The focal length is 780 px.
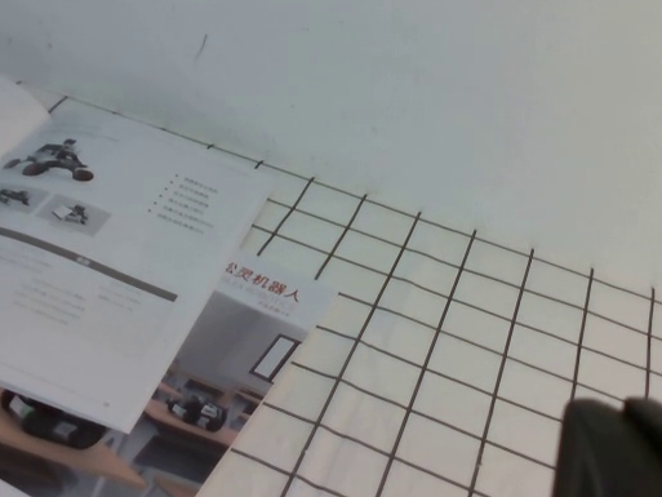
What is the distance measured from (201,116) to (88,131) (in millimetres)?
95

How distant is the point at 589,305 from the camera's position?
0.609m

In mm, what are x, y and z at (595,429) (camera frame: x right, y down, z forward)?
(35, 24, 105)

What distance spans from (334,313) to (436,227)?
0.472 feet

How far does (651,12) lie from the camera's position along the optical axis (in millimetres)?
516

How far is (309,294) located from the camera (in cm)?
55.5

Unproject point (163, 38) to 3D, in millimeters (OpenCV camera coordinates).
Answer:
(-138, -173, 640)

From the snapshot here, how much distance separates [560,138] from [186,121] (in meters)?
0.312

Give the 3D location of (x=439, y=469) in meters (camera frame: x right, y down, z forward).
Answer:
(0.063, 0.130, 0.464)

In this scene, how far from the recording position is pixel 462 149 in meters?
0.617

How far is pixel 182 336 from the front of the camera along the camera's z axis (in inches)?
19.45

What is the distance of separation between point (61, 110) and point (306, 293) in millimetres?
290

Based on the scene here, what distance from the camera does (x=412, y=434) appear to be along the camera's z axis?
480mm

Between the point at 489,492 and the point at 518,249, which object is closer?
the point at 489,492

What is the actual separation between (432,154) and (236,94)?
17.0 cm

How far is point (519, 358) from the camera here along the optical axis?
1.805 ft

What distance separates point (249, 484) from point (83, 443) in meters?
0.093

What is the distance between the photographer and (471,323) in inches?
22.32

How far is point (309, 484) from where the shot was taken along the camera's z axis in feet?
1.437
